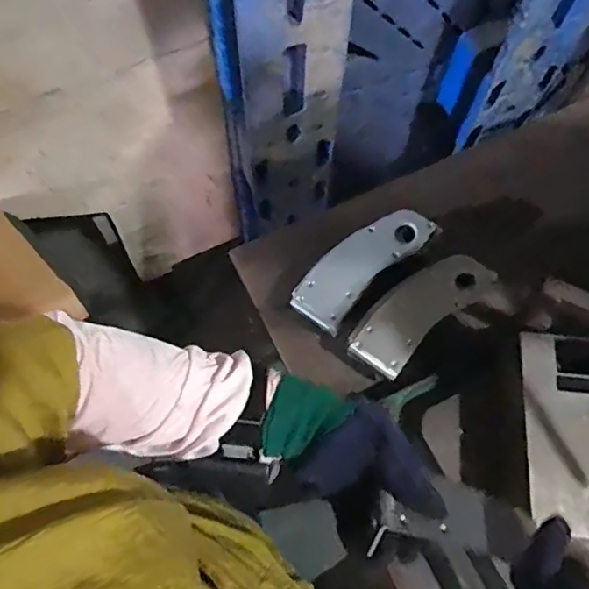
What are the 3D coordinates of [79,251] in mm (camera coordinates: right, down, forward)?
(-584, -115, 1501)

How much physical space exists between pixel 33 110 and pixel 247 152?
1.040ft

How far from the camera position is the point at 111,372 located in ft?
1.25

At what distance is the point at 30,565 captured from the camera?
0.690 feet

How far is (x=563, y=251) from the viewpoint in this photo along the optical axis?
2.608ft

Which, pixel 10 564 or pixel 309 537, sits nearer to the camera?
pixel 10 564

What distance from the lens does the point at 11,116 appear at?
790 mm

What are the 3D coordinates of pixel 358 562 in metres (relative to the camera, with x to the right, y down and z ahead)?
(0.146, 0.607, 1.254)

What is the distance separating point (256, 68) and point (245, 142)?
0.18 meters

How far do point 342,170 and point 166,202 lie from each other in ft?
1.22

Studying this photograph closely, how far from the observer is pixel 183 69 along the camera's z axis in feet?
2.87

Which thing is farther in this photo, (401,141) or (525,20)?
(401,141)

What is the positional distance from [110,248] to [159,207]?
1.438ft

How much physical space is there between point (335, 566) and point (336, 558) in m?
0.02

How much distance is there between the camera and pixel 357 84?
0.98 meters

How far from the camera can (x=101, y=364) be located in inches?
14.82

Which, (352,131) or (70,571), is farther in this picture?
(352,131)

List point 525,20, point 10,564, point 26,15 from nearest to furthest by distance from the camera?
point 10,564, point 26,15, point 525,20

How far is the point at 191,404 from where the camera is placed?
40.9cm

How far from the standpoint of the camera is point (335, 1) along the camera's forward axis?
2.054 feet

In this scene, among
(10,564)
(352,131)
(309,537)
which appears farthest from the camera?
(309,537)

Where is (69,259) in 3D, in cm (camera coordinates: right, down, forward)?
(-61.0, -9.6, 150.1)

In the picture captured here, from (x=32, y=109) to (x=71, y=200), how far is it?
21.0 cm
